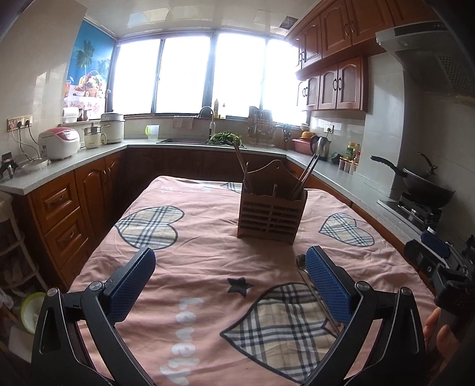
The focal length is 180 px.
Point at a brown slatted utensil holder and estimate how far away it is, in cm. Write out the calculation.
Pixel: (267, 216)
Edges: (268, 239), (278, 160)
Size in the image = √((278 − 268)² + (239 − 160)²) = 80 px
Actual size ≈ 19.0 cm
Distance from the camera = focal length × actual size / size in the image = 180 × 19.0 / 80 = 42.8 cm
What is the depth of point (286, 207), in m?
0.390
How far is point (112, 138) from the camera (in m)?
1.411
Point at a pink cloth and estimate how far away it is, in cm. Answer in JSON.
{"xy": [174, 324], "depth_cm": 20.4}
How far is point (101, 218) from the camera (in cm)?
111.1
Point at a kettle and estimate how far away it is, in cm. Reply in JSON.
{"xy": [322, 142], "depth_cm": 151.3}
